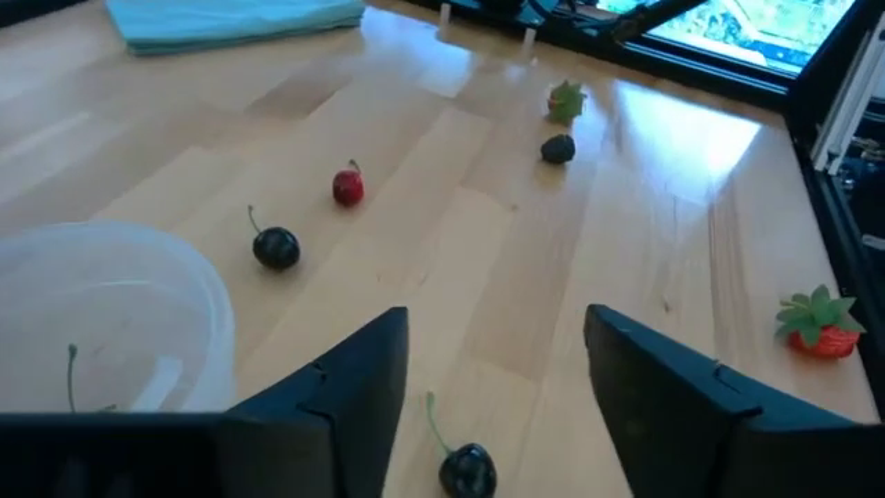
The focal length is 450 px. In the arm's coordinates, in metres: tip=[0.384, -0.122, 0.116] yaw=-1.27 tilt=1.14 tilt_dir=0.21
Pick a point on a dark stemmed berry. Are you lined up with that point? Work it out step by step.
Dark stemmed berry: at (468, 469)
Going straight down, the gripper lands at: (416, 490)
Error right in the picture ≈ 0.019 m
Error up in the picture ≈ 0.004 m
Picture right, in the arm's axes = (cos(yaw), sin(yaw)) = (cos(-1.27), sin(-1.27)) = (0.296, -0.955)
Picture up, in the arm's axes = (-sin(yaw), cos(yaw)) = (0.955, 0.296)
Move = error right × picture right + error up × picture up = 0.019 × (0.296, -0.955) + 0.004 × (0.955, 0.296) = (0.009, -0.017) m
Goal = tip + move = (0.384, -0.122) + (0.009, -0.017) = (0.393, -0.139) m
Distance to move = √(0.009² + (-0.017)²) = 0.019 m
Lined up (within 0.02 m)? 0.019 < 0.02, so yes
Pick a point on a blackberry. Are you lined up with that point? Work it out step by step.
Blackberry: at (556, 147)
Going straight down, the gripper lands at: (416, 490)
Error right in the picture ≈ 0.096 m
Error up in the picture ≈ 0.253 m
Picture right, in the arm's axes = (cos(yaw), sin(yaw)) = (cos(-1.27), sin(-1.27)) = (0.296, -0.955)
Picture up, in the arm's axes = (-sin(yaw), cos(yaw)) = (0.955, 0.296)
Move = error right × picture right + error up × picture up = 0.096 × (0.296, -0.955) + 0.253 × (0.955, 0.296) = (0.270, -0.017) m
Goal = tip + move = (0.384, -0.122) + (0.270, -0.017) = (0.654, -0.139) m
Distance to move = √(0.270² + (-0.017)²) = 0.271 m
Lined up (within 0.02 m)? 0.271 ≥ 0.02, so no
